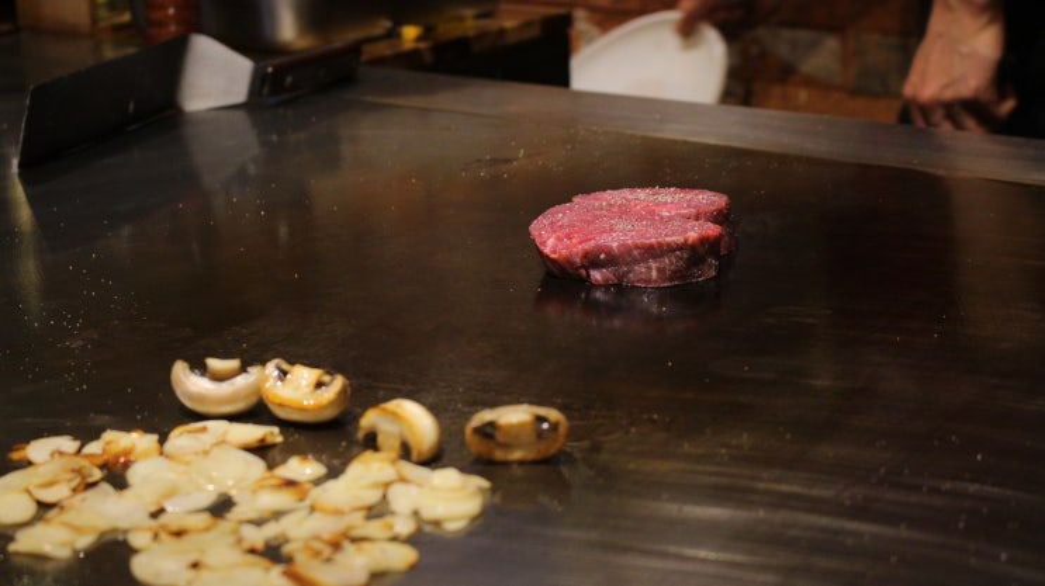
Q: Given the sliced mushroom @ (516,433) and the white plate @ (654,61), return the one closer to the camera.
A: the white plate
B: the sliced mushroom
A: B
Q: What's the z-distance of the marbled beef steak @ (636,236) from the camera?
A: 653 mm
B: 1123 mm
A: B
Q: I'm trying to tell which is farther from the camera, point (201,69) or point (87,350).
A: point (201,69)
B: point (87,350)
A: A
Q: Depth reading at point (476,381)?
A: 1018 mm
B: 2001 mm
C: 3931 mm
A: A
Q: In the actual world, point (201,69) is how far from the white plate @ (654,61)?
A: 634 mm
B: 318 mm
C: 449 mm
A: A
